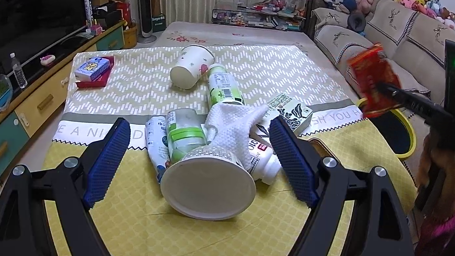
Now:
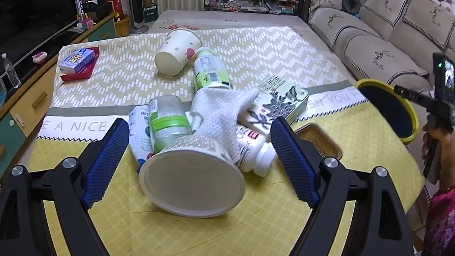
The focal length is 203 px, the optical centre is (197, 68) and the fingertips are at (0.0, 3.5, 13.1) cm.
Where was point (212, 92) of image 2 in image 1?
[226, 107]
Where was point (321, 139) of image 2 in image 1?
[323, 152]
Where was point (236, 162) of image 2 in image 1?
[247, 170]
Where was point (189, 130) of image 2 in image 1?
[204, 140]
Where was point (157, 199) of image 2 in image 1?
[176, 203]
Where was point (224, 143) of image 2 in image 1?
[237, 153]
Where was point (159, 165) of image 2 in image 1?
[179, 172]
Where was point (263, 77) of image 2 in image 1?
[271, 94]
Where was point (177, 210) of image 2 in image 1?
[192, 213]
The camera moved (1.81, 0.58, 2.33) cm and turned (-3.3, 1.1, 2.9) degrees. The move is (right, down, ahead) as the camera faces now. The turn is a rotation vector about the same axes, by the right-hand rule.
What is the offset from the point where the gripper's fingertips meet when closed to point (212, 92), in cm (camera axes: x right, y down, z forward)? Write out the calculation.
In image 1: (226, 107)
Lens distortion: too large to triangulate
Estimated depth ≈ 25.2 cm
Right of the camera = (x - centre x) * depth / focal length = (212 - 197) * 25.2 / 203 = 1.9 cm
Down from the camera = (y - centre y) * depth / focal length = (92 - 68) * 25.2 / 203 = 3.0 cm
From the fingertips = (right, down, depth) - fingertips = (1.9, 3.0, 25.2) - (0.0, 3.5, 13.1) = (1.9, -0.5, 12.1) cm
Would the fingertips close on that exact spot? no
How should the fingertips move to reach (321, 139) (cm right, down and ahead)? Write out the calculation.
In image 1: (323, 152)
Lens distortion: too large to triangulate
Estimated depth ≈ 21.4 cm
Right of the camera ≈ 16.0 cm
Down from the camera ≈ 9.1 cm
From the fingertips = (right, down, depth) - fingertips = (16.0, 9.1, 21.4) - (0.0, 3.5, 13.1) = (16.0, 5.6, 8.3) cm
Would the fingertips close on that exact spot? no
